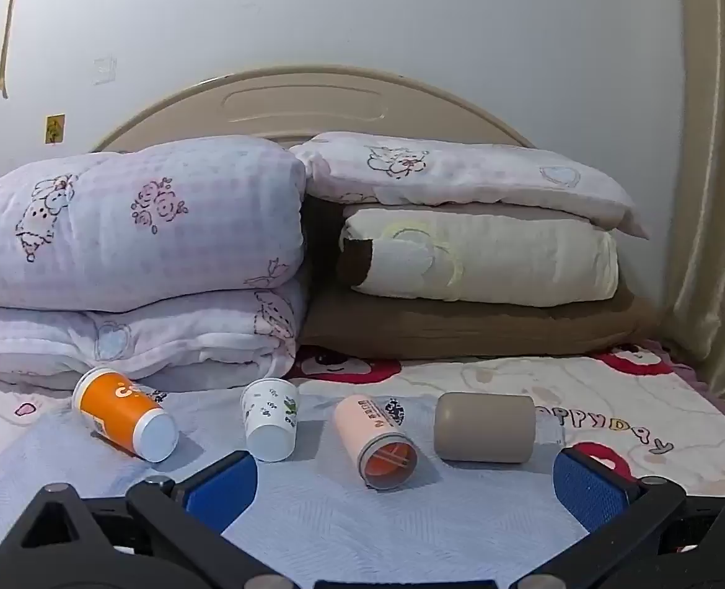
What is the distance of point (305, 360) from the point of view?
793 mm

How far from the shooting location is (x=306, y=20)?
106.6 centimetres

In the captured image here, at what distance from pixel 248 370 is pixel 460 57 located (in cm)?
95.6

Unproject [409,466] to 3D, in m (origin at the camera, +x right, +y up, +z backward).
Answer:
(0.047, -0.174, -0.445)

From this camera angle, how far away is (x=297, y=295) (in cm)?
81.4

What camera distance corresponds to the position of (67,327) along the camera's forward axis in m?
0.63

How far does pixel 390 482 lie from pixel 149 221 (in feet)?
1.50

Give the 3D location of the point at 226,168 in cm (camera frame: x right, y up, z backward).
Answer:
(-19.1, 17.8, -61.2)

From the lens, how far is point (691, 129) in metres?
1.05

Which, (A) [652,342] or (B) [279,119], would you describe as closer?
(A) [652,342]

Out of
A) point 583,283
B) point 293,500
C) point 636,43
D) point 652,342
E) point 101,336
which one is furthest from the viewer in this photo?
point 636,43

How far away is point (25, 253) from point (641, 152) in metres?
1.50

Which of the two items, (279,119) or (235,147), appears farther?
(279,119)

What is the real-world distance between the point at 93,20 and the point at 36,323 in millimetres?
1033

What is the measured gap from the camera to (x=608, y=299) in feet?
2.55

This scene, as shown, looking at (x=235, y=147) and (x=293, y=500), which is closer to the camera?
(x=293, y=500)

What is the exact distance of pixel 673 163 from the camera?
116.4cm

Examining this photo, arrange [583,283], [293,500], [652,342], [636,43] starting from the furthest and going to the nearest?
1. [636,43]
2. [652,342]
3. [583,283]
4. [293,500]

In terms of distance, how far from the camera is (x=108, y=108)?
1.13 meters

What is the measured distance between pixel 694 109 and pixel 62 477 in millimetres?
1641

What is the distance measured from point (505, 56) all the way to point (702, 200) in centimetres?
66.7

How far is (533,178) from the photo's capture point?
741mm

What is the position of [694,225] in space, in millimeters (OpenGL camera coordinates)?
(914, 225, -1040)
